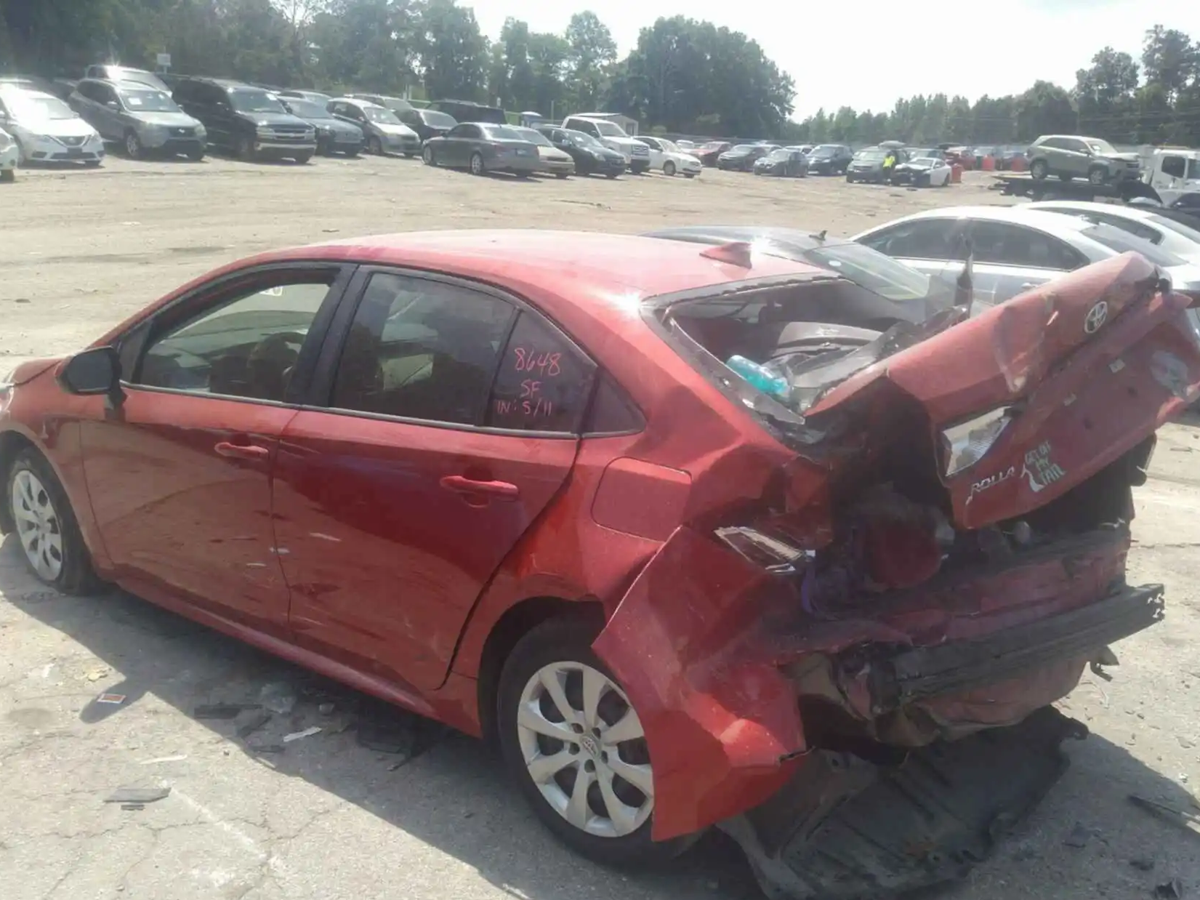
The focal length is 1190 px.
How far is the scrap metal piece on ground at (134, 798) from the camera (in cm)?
392.6
